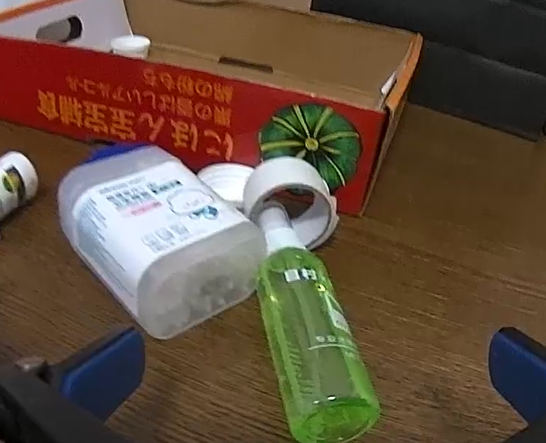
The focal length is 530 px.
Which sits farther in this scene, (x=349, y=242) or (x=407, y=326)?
(x=349, y=242)

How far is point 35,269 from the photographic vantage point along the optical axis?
0.247 meters

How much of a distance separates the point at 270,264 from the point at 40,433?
0.535ft

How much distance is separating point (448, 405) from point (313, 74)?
38.2cm

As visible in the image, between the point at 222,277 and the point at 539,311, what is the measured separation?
0.570 feet

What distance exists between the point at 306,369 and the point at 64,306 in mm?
119

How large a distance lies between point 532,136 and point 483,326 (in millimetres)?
302

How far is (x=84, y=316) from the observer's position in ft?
0.746

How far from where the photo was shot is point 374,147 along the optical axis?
290 mm

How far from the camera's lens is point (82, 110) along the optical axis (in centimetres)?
34.3

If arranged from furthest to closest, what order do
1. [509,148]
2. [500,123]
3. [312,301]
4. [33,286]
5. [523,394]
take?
[500,123], [509,148], [33,286], [312,301], [523,394]

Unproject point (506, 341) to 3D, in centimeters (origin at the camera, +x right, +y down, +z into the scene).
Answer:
(5.8, 3.1, 12.1)

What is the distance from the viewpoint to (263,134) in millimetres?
307

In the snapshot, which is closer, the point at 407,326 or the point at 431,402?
the point at 431,402

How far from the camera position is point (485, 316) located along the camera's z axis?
0.256 metres

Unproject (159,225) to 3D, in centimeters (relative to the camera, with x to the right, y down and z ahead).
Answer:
(-4.7, 0.2, 21.8)

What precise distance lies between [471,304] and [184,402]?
6.17 inches

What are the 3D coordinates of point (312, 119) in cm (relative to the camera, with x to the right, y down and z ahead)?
(2.2, -5.7, 29.2)

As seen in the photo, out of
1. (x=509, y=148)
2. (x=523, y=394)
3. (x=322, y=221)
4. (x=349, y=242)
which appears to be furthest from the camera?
(x=509, y=148)

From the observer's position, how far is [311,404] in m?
0.171

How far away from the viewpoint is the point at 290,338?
0.646ft

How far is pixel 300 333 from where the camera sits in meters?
0.196
